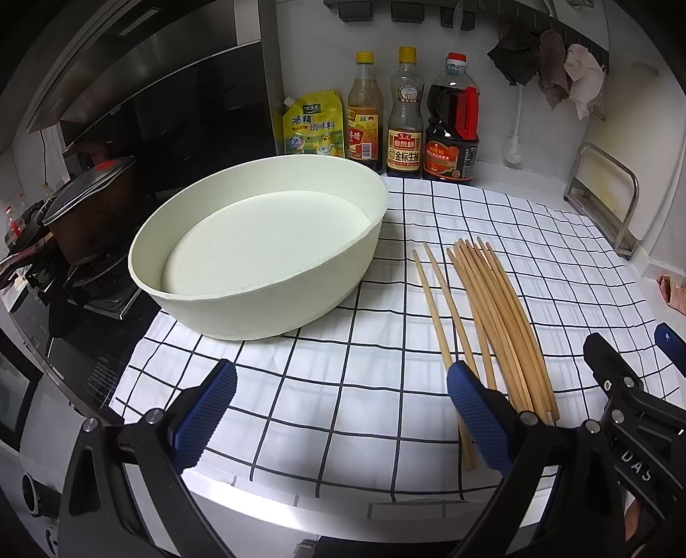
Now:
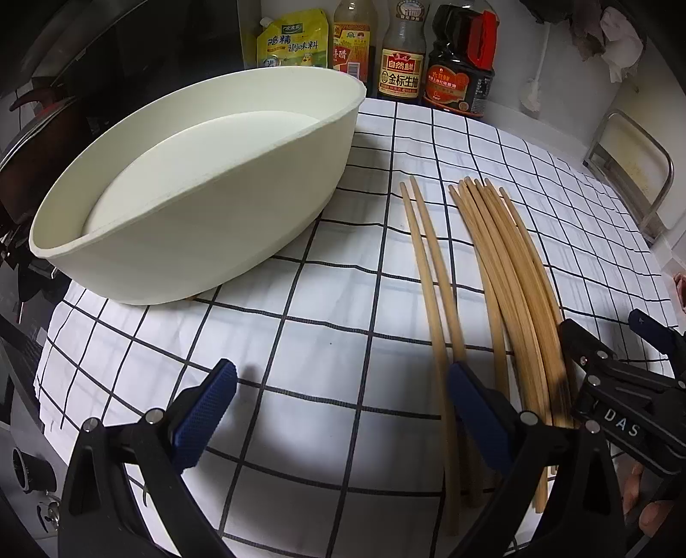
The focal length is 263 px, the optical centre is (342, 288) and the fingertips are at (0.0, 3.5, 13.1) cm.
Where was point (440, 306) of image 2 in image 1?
[445, 331]
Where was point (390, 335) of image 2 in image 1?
[415, 350]
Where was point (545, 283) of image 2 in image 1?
[519, 308]
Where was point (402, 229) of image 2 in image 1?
[416, 284]
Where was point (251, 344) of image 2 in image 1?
[330, 362]
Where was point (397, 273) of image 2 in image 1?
[416, 312]
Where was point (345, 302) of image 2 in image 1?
[386, 332]
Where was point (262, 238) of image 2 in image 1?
[330, 297]
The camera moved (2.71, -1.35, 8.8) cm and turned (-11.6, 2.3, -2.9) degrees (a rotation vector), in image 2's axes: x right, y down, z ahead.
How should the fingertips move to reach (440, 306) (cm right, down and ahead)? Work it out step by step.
In image 1: (445, 331)
Lens distortion: too large to triangulate
Depth ≈ 14.4 cm
Right of the camera ≈ 5.7 cm
Down from the camera ≈ 1.0 cm
Offset = (right, down, depth) - fingertips = (5.7, 1.0, 14.4) - (0.0, 3.5, 13.1) = (5.7, -2.5, 1.3) cm
Between the fingers? no
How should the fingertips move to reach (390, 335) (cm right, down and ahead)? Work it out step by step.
In image 1: (415, 350)
Lens distortion: small
Without the rotation = (415, 350) rotated by (11.6, -2.3, 2.9) degrees = (400, 299)
Parallax in y = 299 - 335 = -36 px
Pixels from centre = 299 - 288 = 11 px
Depth = (focal length * move down - pixels from centre * move ahead) / parallax = (263 * (-1.35) - 11 * 8.8) / (-36) = (-355.05 - 96.8) / (-36) = -451.85 / (-36) = 12.6 cm
Right of the camera = (x - centre x) * depth / focal length = (390 - 342) * 12.6 / 263 = 2.3 cm
Down from the camera = (y - centre y) * depth / focal length = (335 - 288) * 12.6 / 263 = 2.3 cm
Offset = (right, down, depth) - fingertips = (2.3, 2.3, 12.6) - (0.0, 3.5, 13.1) = (2.3, -1.2, -0.5) cm
Between the fingers? maybe
